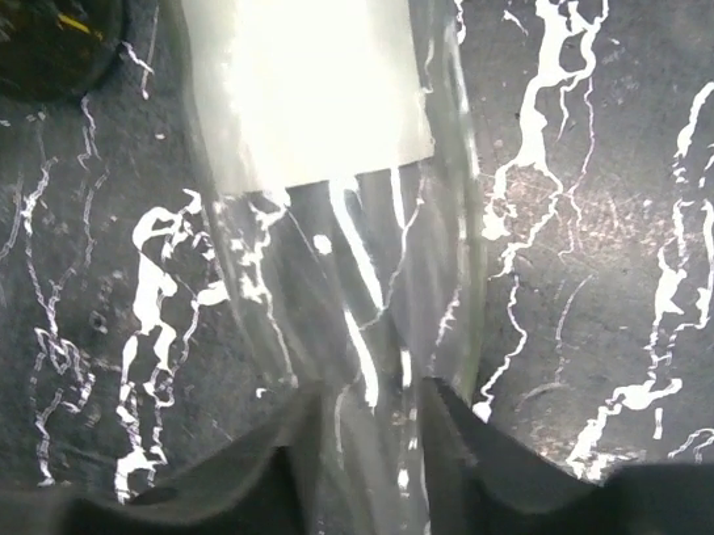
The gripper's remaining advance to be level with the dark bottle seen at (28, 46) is 11.1 centimeters.
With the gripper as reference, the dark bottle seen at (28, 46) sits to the left.
